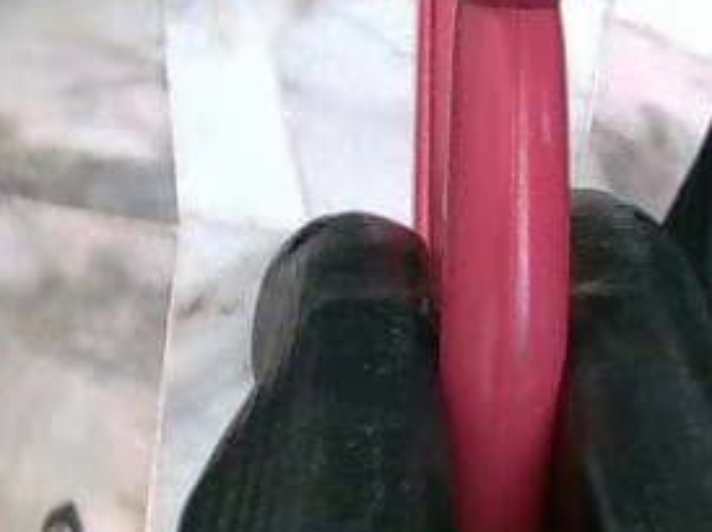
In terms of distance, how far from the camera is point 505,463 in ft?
0.228

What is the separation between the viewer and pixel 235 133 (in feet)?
3.462

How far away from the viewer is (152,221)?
102.5 centimetres

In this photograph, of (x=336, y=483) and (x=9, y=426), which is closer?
(x=336, y=483)

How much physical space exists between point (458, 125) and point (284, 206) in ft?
3.085

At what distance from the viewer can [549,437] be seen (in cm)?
7.0

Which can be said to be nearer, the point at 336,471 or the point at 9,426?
the point at 336,471

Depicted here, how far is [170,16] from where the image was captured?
1.132 m

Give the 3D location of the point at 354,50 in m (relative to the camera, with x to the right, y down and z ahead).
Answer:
(-0.001, -0.220, 1.077)

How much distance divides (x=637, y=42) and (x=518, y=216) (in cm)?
102.2

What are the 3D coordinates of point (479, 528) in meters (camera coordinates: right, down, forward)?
(0.008, 0.017, 0.070)

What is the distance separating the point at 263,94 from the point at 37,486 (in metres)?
0.426

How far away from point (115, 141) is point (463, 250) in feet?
3.395

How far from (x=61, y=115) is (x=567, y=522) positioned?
1.089 metres

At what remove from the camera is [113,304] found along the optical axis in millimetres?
991

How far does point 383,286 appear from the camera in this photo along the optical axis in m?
0.077

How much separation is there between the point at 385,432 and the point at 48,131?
1.082 m

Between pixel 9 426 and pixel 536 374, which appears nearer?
pixel 536 374

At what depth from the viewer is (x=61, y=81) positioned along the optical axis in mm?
1113

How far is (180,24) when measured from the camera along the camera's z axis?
1.124 m

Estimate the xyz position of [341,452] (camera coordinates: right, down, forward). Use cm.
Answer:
(-0.1, 1.1, 6.1)
